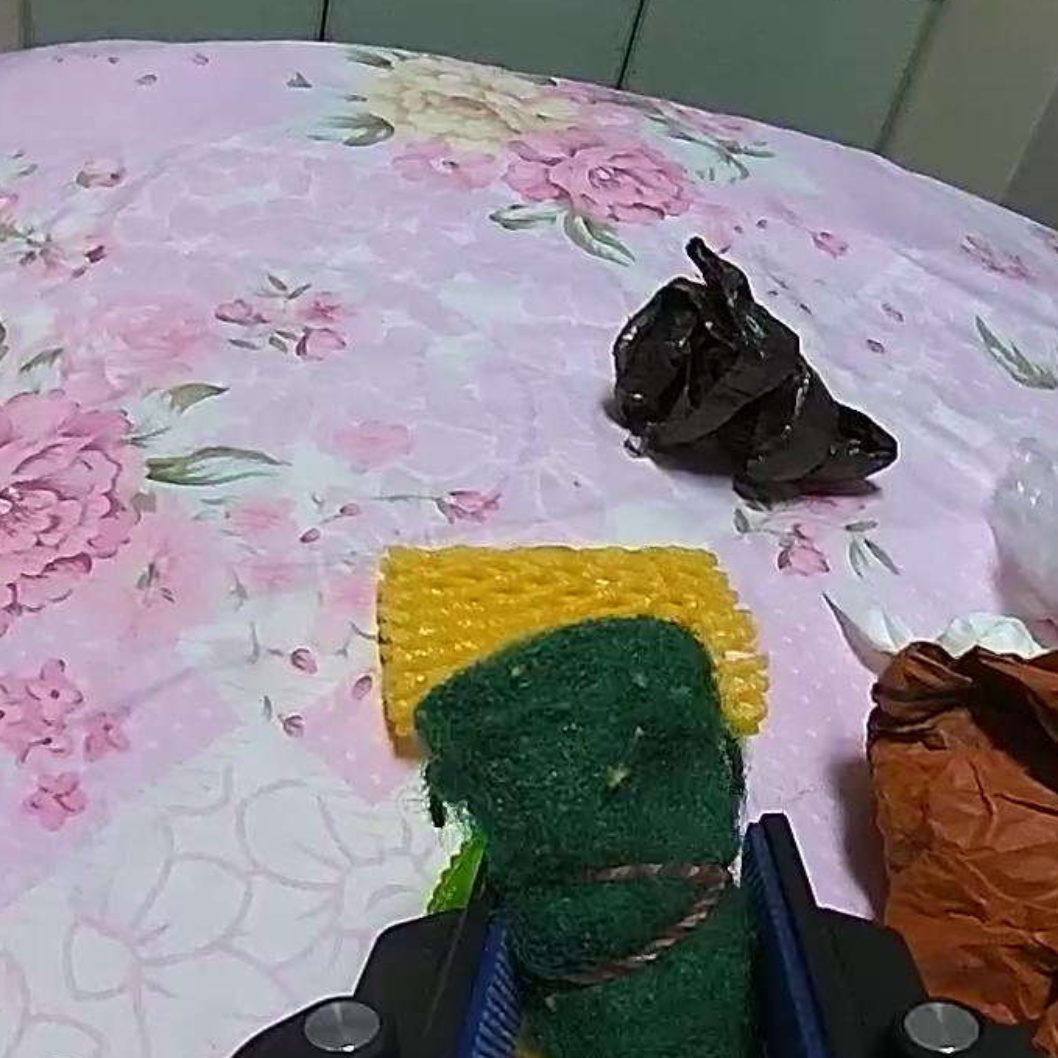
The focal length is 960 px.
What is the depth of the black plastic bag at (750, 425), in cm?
26.8
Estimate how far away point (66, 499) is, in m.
0.20
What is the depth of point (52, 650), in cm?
18.0
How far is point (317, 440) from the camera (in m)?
0.24
